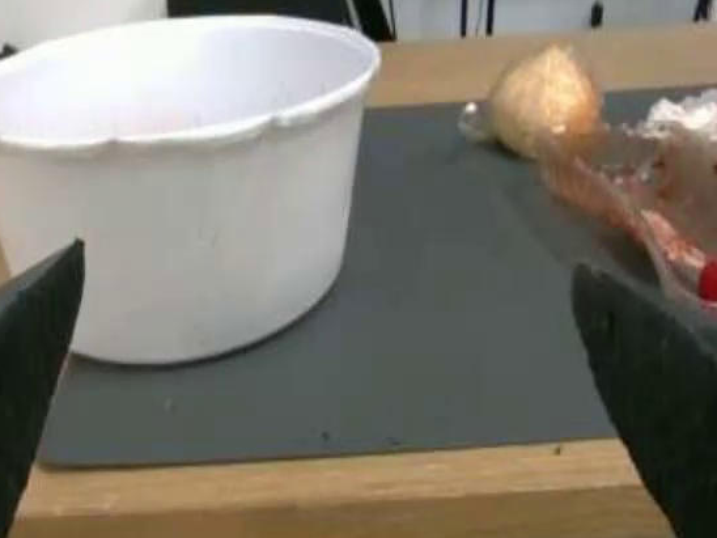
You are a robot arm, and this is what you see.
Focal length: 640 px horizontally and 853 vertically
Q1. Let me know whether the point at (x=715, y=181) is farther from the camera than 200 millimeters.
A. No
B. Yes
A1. B.

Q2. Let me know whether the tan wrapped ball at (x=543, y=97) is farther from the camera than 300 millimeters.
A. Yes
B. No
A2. A.

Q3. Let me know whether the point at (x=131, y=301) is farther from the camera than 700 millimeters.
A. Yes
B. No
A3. B.

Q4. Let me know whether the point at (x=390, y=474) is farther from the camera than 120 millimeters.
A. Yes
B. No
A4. A.

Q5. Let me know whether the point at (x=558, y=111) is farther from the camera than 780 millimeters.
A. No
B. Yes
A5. A.

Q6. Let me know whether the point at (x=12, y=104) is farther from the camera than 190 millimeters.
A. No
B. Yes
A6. B.

